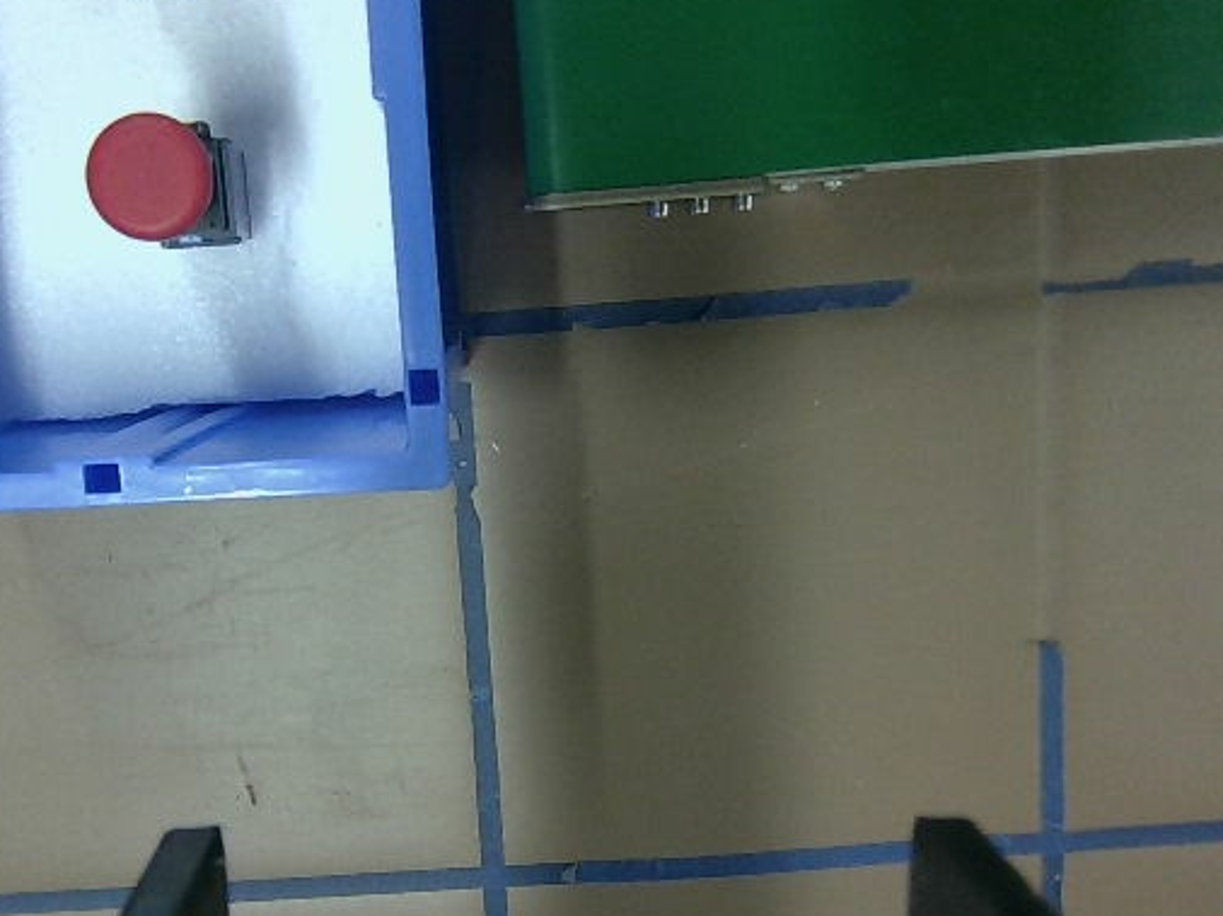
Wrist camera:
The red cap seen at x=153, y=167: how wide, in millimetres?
Best guess: 39 mm.
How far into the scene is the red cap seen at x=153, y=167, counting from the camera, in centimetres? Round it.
Roughly 35 cm.
